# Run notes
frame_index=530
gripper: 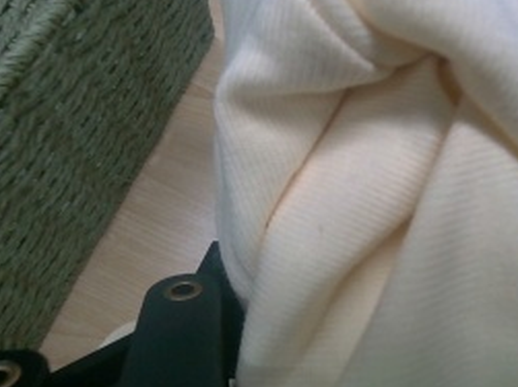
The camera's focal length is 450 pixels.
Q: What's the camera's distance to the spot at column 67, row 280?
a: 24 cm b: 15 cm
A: a: 24 cm
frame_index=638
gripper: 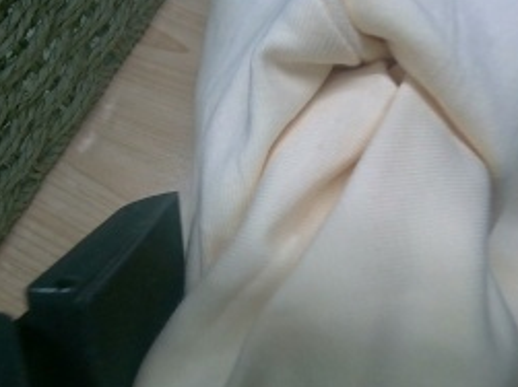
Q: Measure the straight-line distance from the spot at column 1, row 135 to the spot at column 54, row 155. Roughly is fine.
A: 3 cm
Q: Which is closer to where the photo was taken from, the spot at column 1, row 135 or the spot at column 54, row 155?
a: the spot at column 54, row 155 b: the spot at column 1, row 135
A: b: the spot at column 1, row 135
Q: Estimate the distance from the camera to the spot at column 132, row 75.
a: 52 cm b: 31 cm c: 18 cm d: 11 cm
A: c: 18 cm
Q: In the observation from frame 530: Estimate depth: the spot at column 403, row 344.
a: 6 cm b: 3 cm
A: a: 6 cm
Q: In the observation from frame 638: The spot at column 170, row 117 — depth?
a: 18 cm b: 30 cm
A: a: 18 cm
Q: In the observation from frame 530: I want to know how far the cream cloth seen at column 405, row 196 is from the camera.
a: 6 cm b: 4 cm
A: a: 6 cm
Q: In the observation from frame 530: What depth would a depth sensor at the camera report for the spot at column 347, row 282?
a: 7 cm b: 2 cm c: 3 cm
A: a: 7 cm
